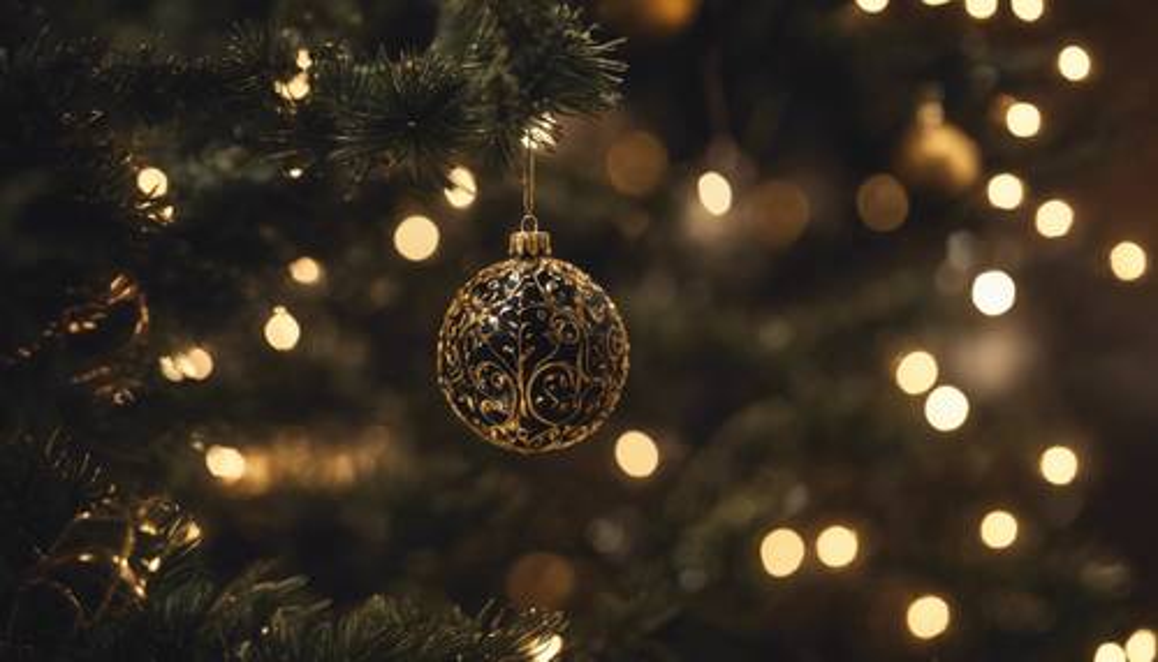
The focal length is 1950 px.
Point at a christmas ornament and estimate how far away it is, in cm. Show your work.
Position in the image: (531, 346)
Edge pixels: (529, 144), (536, 452)
Size in pixels = √((536 − 529)² + (452 − 144)²) = 308 px
True size ≈ 11.3 cm
Distance from the camera = focal length × true size / size in pixels = 1950 × 11.3 / 308 = 71.5 cm
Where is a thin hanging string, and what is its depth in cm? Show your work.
Position in the image: (529, 186)
Edge pixels: (529, 130), (529, 230)
Size in pixels = 230 − 130 = 100 px
True size ≈ 3.9 cm
Distance from the camera = focal length × true size / size in pixels = 1950 × 3.9 / 100 = 76.0 cm
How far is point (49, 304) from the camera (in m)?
0.753
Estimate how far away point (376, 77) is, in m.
0.683
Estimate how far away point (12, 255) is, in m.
0.723
